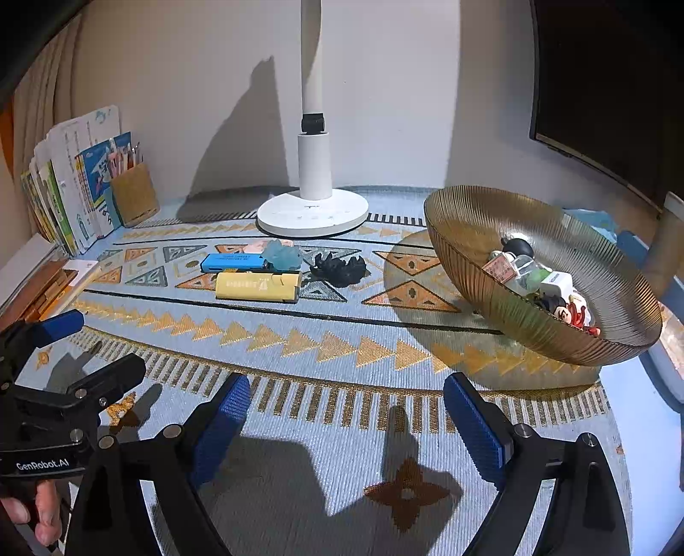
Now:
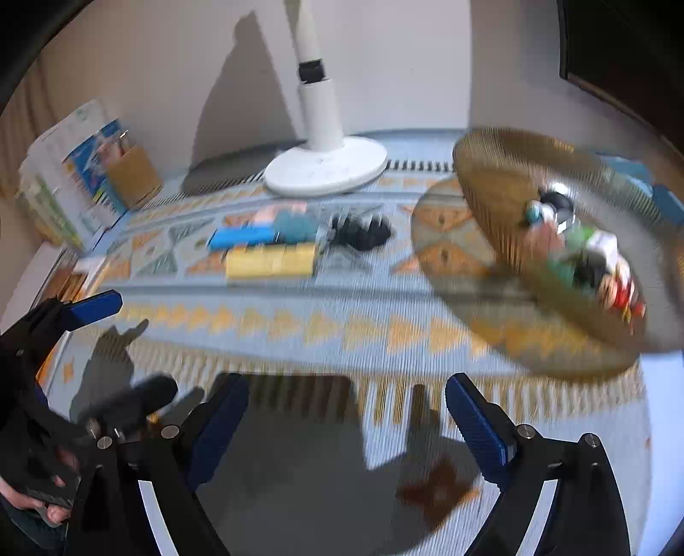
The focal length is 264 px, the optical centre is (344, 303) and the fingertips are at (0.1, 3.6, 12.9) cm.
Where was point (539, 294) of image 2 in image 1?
[498, 325]
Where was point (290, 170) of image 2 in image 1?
[281, 212]
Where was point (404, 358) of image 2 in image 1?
[372, 372]
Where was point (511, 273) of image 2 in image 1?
[472, 308]
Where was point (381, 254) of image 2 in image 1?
[355, 289]
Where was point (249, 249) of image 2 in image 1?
[238, 273]
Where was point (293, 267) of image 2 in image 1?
[278, 292]
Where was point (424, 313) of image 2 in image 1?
[391, 337]
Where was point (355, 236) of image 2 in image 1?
[333, 272]
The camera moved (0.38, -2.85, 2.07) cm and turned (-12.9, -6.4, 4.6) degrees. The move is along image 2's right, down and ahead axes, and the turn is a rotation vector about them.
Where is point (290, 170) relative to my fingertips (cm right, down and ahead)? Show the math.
Same point in image 1: (281, 212)
Lens distortion: too large to triangulate
Depth ~ 28.9 cm
Right of the camera ~ -6.6 cm
Down from the camera ~ -16.2 cm
From the fingertips = (right, down, depth) - fingertips = (-6.6, -16.2, 28.9) - (0.1, 3.6, 12.9) = (-6.7, -19.8, 16.0) cm
Between the fingers? no
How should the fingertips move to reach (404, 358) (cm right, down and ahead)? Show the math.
Same point in image 1: (372, 372)
Lens distortion: small
With the camera's turn undone = (372, 372) rotated by (12.9, 6.4, -4.6) degrees = (404, 308)
Shift in y = 308 - 358 = -50 px
Pixels from centre = 308 - 303 = 5 px
Depth = (focal length * move down - pixels from centre * move ahead) / shift = (264 * (-2.85) - 5 * 2.07) / (-50) = (-752.4 - 10.35) / (-50) = -762.75 / (-50) = 15.3 cm
Right of the camera ~ 3.6 cm
Down from the camera ~ 3.3 cm
From the fingertips = (right, down, depth) - fingertips = (3.6, 3.3, 15.3) - (0.1, 3.6, 12.9) = (3.5, -0.3, 2.4) cm
Between the fingers? no
